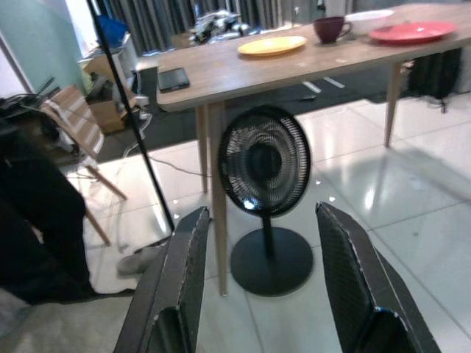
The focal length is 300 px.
<question>How much distance separates the camera from the dark red cup at (330, 29)? Answer in inches.</question>
<answer>33.4</answer>
<question>The wooden chair at (81, 140) is how far from the camera? Answer in inches.</question>
<answer>43.8</answer>
<question>What gripper opening do I need for the dark red cup at (330, 29)? Answer in inches.</question>
<answer>2.5</answer>
